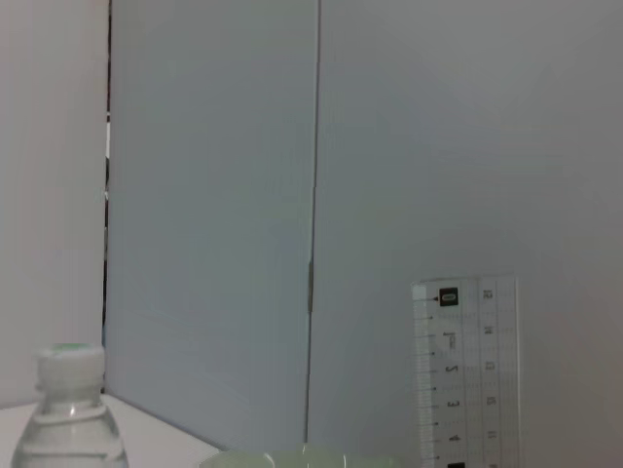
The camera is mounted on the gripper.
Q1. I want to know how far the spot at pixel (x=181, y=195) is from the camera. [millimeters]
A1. Around 682 mm.

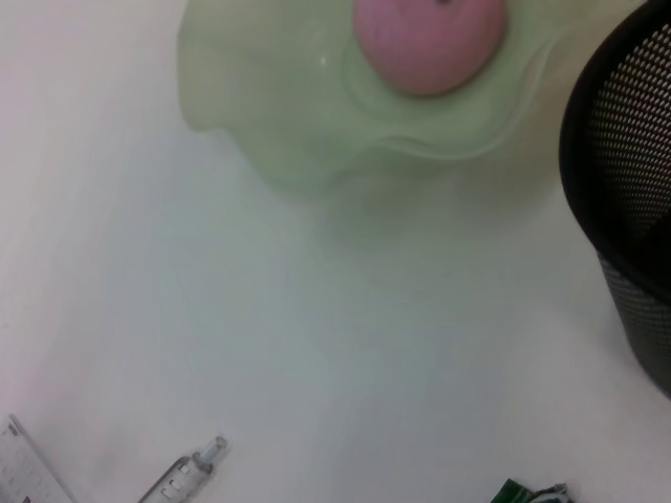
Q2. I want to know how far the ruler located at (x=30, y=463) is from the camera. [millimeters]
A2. Around 313 mm.

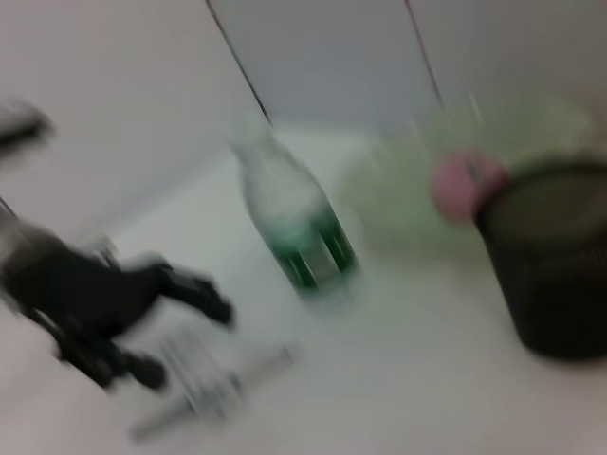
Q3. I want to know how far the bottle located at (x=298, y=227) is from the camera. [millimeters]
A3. Around 425 mm.

